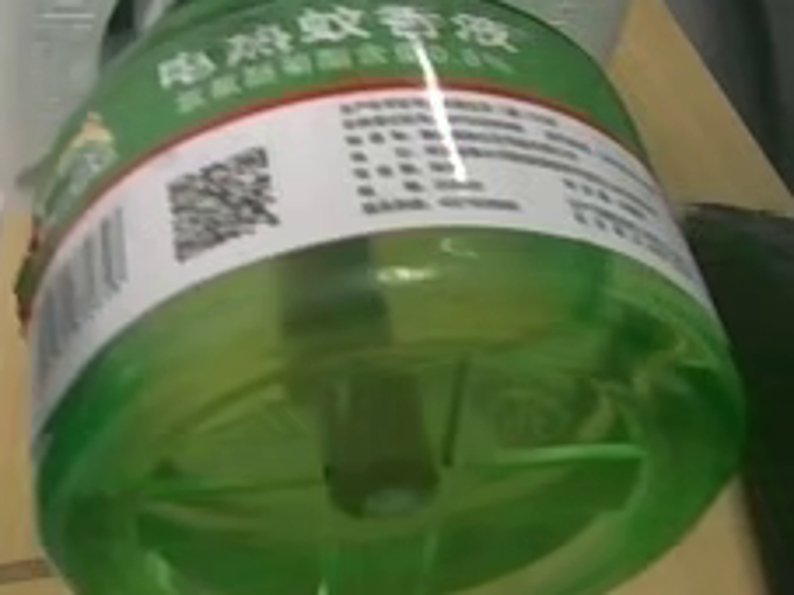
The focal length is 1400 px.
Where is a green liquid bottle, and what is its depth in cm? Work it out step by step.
Position in the image: (383, 379)
Opposite edges: (30, 319), (701, 287)
Apparent span = √((701 − 30)² + (319 − 287)²) = 672 px
Real span ≈ 3.8 cm
Depth = focal length × real span ÷ apparent span = 1400 × 3.8 ÷ 672 = 7.9 cm
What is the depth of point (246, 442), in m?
0.077
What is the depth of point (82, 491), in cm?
7.8
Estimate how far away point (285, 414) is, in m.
0.075
